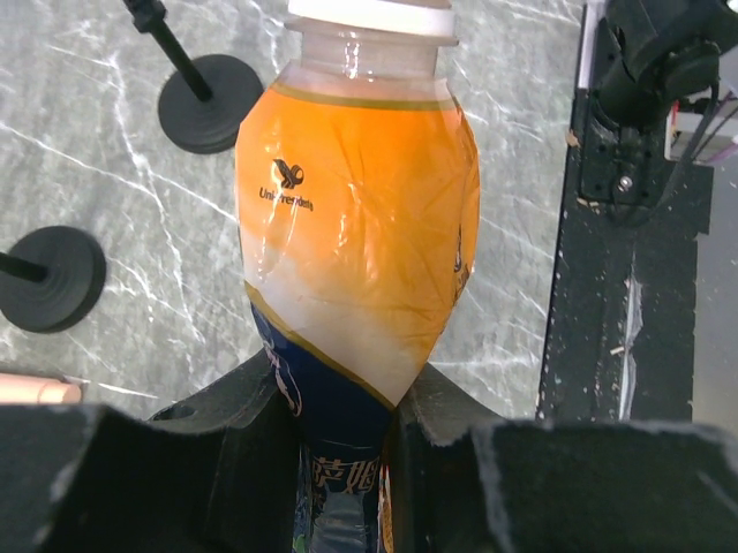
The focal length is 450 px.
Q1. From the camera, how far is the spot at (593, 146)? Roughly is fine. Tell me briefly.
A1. Looks like 416 mm.

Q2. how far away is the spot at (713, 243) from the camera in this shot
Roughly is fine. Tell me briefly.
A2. 388 mm.

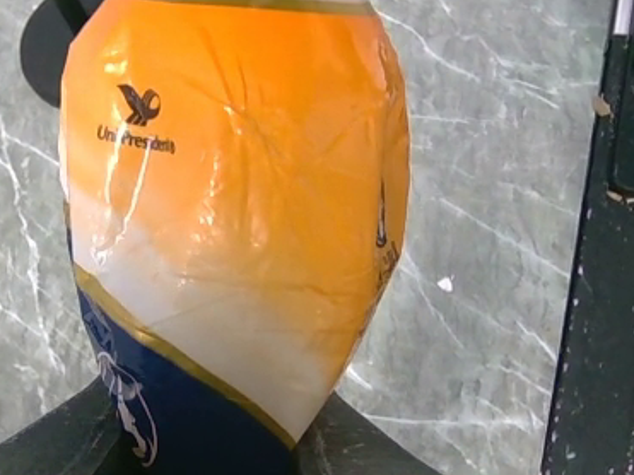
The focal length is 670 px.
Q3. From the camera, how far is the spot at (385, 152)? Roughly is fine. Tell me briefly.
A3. Looks like 86 mm.

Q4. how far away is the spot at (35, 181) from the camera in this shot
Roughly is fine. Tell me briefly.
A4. 477 mm.

